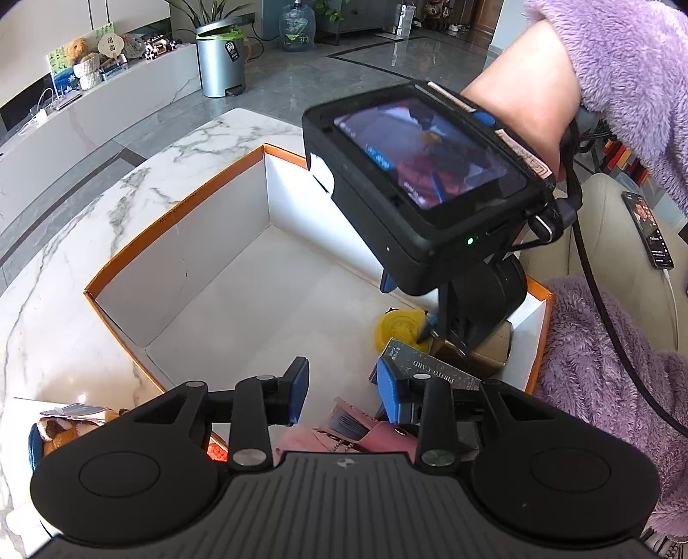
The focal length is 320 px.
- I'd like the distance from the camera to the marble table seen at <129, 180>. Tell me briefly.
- Maybe 404 mm.
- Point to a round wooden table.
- I don't see a round wooden table.
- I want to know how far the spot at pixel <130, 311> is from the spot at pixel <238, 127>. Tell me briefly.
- approx 409 mm
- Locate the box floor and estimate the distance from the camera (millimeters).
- <266, 301>, 309 mm
